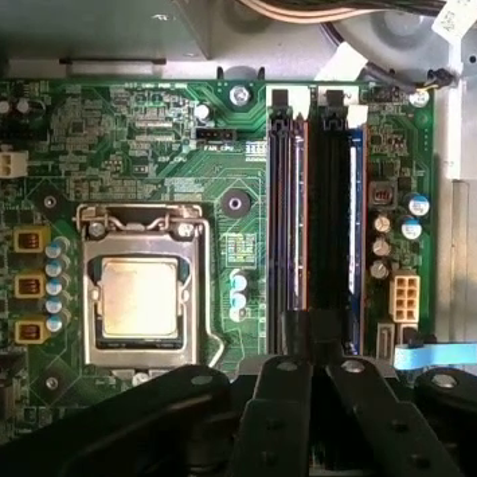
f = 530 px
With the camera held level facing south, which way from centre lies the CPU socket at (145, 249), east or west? east
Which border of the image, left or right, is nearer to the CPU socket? left
